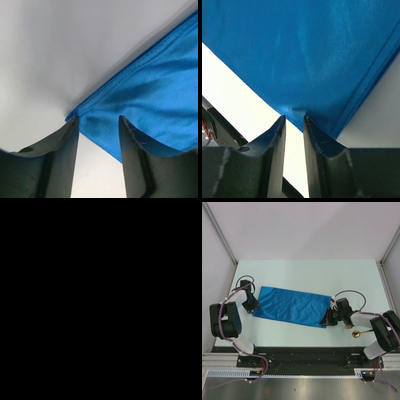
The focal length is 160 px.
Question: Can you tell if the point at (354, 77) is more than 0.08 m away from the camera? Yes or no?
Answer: Yes

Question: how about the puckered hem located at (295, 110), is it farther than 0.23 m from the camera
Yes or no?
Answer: No

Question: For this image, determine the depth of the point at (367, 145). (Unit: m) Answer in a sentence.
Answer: The point at (367, 145) sits 0.119 m from the camera.

